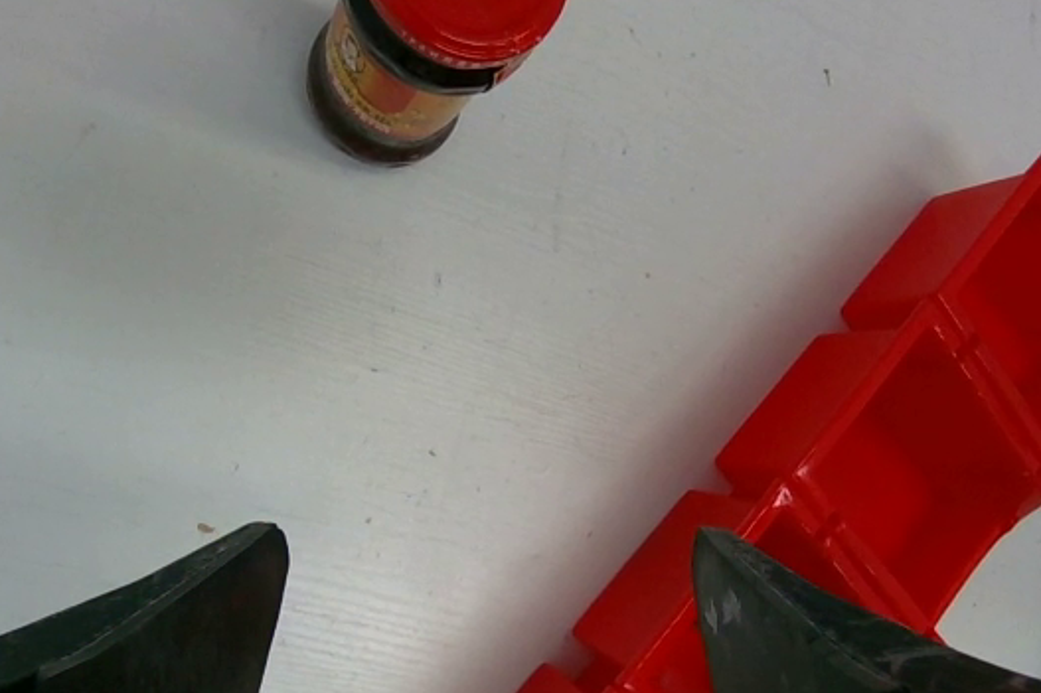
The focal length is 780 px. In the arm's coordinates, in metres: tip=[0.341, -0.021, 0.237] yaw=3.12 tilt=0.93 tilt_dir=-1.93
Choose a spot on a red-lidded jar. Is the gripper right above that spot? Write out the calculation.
Red-lidded jar: at (411, 44)
Going straight down, the gripper lands at: (312, 480)
Offset right in the image ≈ 0.011 m
Offset up in the image ≈ 0.138 m
Image right, in the arm's axes = (cos(yaw), sin(yaw)) = (cos(3.12), sin(3.12)) = (-1.000, 0.022)
Image up, in the arm's axes = (-sin(yaw), cos(yaw)) = (-0.022, -1.000)
Move = offset right × image right + offset up × image up = 0.011 × (-1.000, 0.022) + 0.138 × (-0.022, -1.000) = (-0.014, -0.138) m
Target = tip + move = (0.341, -0.021) + (-0.014, -0.138) = (0.327, -0.159) m
Distance to move = √((-0.014)² + (-0.138)²) = 0.139 m
Lined up (within 0.02 m)? 0.139 ≥ 0.02, so no
